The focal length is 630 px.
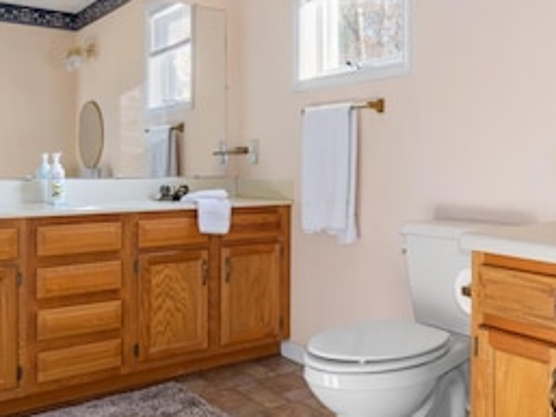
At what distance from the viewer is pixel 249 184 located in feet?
11.9

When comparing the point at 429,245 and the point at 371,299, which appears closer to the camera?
the point at 429,245

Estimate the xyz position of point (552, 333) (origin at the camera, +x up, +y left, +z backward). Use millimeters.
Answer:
(-295, -649, -1423)

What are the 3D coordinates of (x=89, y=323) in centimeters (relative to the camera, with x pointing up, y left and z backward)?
(-48, 78, -286)

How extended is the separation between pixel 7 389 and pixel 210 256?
3.24ft

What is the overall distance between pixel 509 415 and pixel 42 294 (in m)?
1.96

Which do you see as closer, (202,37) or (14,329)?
(14,329)

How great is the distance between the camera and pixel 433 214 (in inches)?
97.4

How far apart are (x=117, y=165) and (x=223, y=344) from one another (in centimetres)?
107

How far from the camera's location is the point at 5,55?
10.3 ft

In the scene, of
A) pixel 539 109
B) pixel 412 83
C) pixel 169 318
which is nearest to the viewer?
pixel 539 109

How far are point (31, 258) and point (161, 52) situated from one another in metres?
1.36

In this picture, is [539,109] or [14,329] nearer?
[539,109]

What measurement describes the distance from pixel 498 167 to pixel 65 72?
86.5 inches

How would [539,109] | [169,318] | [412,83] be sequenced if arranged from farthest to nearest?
[169,318], [412,83], [539,109]

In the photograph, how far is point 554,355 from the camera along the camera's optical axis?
1.42 metres

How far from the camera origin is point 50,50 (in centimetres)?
325

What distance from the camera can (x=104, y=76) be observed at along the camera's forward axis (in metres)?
3.34

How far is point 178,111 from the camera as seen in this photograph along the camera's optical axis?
3.54 m

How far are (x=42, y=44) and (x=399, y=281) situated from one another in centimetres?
208

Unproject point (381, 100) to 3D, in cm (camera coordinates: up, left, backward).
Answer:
(47, -46, -268)

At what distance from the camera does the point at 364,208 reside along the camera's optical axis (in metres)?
2.83

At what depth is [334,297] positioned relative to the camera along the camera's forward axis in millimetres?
3061
